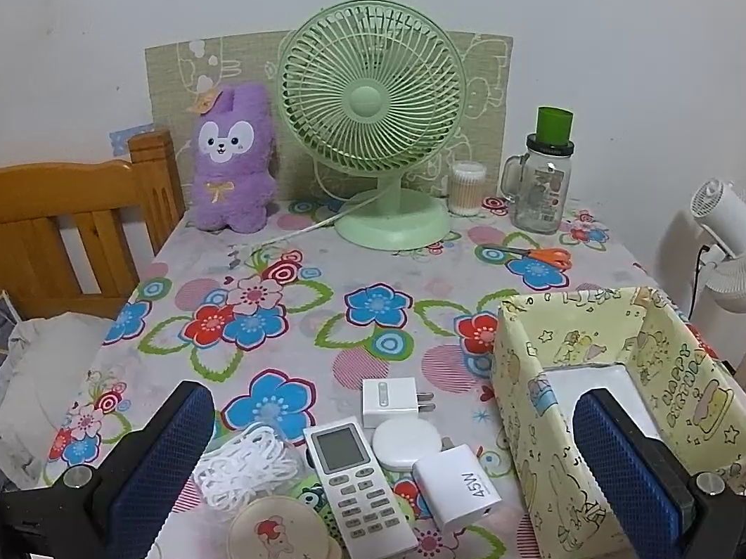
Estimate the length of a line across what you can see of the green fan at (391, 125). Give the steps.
Actual size ≈ 20.6 cm
Edge pixels: (280, 112), (454, 133)
Apparent size = √((454 - 280)² + (133 - 112)²) = 175 px
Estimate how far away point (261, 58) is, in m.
0.591
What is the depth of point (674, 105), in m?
0.680
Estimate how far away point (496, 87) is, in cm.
65.3
